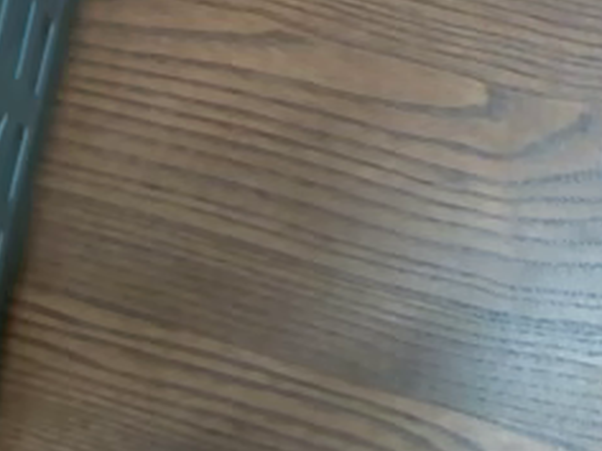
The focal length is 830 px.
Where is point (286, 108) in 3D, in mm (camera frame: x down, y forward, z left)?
(-44, 322, 5)

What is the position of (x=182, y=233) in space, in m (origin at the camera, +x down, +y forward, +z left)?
(0.004, 0.321, 0.045)

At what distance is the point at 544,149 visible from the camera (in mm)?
312

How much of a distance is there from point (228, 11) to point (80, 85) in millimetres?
64

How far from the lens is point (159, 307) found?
31.9 cm

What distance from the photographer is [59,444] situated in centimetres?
31.8

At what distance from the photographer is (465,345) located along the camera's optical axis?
0.308 meters

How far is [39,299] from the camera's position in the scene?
324 millimetres

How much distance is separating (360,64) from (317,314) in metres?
0.096

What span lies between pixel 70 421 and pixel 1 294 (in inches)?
2.20

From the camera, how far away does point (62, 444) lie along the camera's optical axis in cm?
31.8

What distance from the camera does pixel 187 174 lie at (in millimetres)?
323

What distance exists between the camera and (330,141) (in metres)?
0.320

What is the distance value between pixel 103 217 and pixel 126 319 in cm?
4.0

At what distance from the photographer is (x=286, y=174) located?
32.0cm

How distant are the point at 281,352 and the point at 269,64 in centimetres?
11.0

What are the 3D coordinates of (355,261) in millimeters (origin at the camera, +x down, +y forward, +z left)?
(14, 315, -21)
